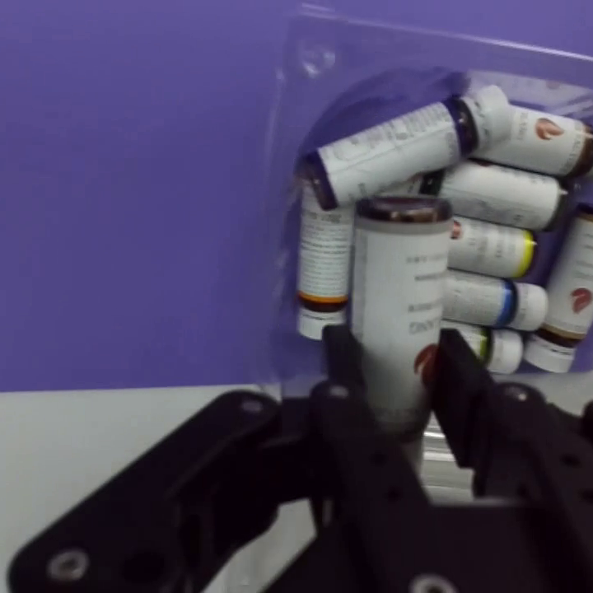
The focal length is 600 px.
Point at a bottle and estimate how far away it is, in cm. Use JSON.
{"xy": [419, 142], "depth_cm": 22.4}
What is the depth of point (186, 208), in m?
0.28
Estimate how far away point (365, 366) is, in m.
0.16
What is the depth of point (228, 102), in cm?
26.2
